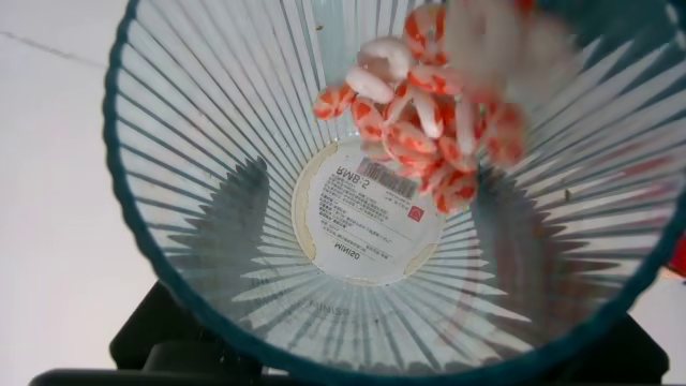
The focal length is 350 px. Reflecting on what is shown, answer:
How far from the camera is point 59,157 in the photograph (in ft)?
0.62

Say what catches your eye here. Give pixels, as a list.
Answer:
- cup (374,193)

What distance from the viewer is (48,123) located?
0.19m

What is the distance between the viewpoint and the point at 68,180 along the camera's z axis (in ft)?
0.62

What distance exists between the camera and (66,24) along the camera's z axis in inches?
7.25

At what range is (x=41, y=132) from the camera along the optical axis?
18.6 cm

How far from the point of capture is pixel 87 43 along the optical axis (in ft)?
0.61

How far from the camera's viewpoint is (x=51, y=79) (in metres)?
0.18
